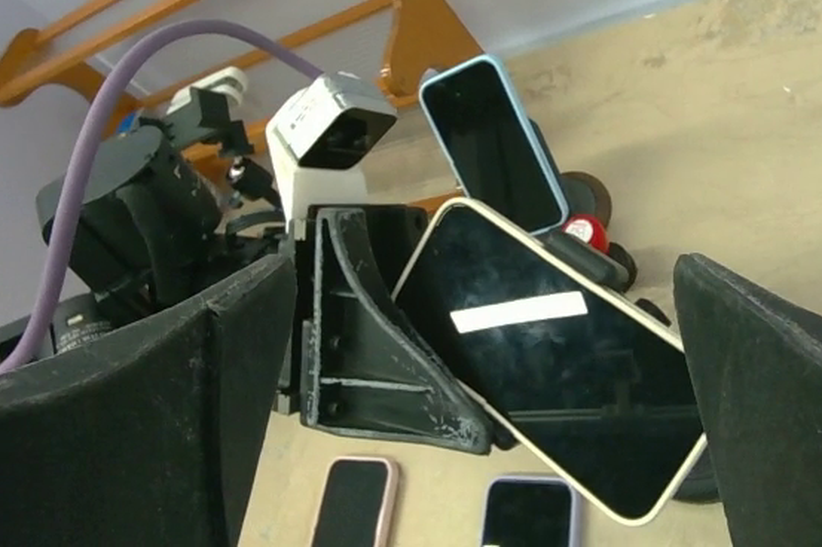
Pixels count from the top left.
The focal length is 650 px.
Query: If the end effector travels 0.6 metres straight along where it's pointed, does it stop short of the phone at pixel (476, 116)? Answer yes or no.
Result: no
